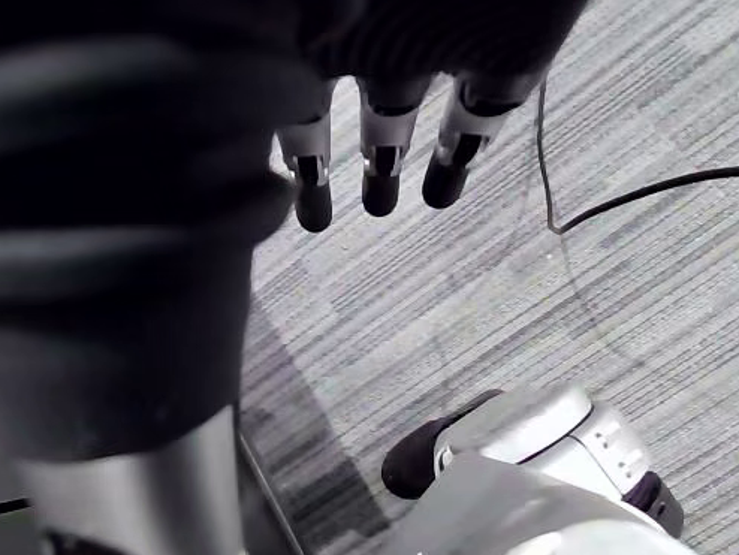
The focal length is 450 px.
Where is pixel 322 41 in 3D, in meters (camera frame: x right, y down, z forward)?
(-0.006, -0.031, 0.062)

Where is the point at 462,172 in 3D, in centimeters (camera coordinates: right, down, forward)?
(3.4, -3.8, 17.6)

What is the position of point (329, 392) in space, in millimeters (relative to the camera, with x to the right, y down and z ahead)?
(-56, 166, 642)

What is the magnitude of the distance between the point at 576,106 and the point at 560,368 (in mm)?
356

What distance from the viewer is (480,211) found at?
653mm

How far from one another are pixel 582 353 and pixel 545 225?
0.17 metres

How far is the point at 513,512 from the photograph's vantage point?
0.17m

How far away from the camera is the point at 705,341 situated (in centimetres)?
56.9

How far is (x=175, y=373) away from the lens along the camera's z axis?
5.9 centimetres

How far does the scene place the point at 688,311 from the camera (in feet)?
1.91

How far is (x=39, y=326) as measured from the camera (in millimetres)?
49

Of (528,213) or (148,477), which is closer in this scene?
(148,477)

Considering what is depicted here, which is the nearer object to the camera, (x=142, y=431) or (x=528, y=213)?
(x=142, y=431)

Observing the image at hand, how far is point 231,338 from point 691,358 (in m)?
0.64

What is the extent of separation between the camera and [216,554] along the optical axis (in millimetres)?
75

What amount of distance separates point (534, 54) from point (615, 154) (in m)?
0.64

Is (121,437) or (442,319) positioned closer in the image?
(121,437)

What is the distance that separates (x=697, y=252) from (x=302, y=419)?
0.55m

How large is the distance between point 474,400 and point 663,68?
19.74 inches

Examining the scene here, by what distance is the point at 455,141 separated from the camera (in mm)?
154

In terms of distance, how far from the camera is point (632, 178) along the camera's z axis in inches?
25.13
